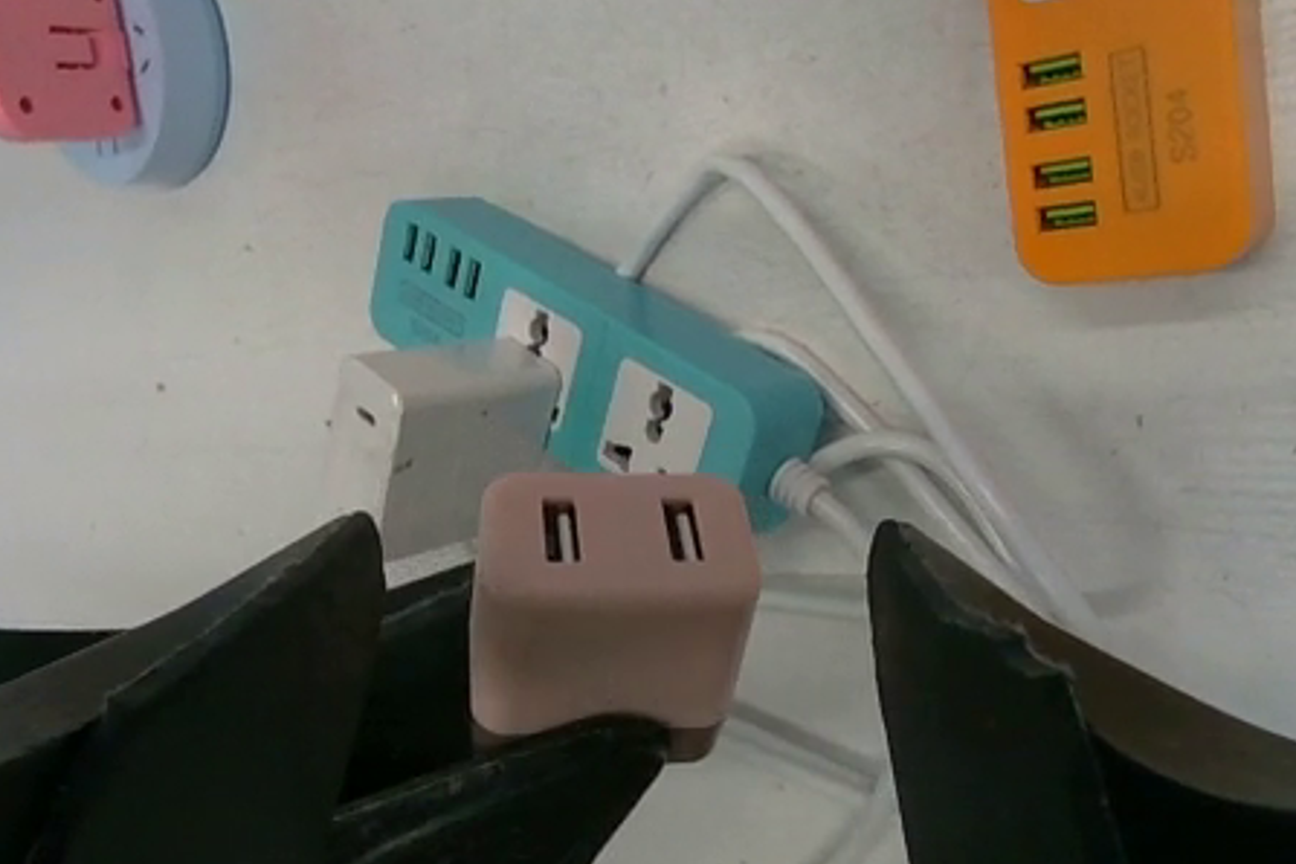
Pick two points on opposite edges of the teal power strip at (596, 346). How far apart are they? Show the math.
Physical size ≈ 5.1 cm
Endpoints: (551, 432), (631, 281)
Size in the image = √((631 − 551)² + (432 − 281)²) = 171 px
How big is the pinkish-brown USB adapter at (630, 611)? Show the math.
Physical size ≈ 4.0 cm
Endpoints: (472, 595), (749, 623)
Size in the image = √((749 − 472)² + (623 − 595)²) = 278 px
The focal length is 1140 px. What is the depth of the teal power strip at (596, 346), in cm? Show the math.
Distance from the camera = focal length × physical size / size in the image = 1140 × 5.1 / 171 = 34.0 cm
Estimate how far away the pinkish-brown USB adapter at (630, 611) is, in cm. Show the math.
Distance from the camera = focal length × physical size / size in the image = 1140 × 4.0 / 278 = 16.4 cm
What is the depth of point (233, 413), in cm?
50.2
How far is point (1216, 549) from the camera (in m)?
0.275
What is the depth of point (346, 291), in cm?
43.8
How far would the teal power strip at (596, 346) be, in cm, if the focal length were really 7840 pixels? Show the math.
Distance from the camera = focal length × physical size / size in the image = 7840 × 5.1 / 171 = 233.8 cm
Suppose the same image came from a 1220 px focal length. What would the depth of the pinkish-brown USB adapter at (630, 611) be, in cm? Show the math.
Distance from the camera = focal length × physical size / size in the image = 1220 × 4.0 / 278 = 17.6 cm
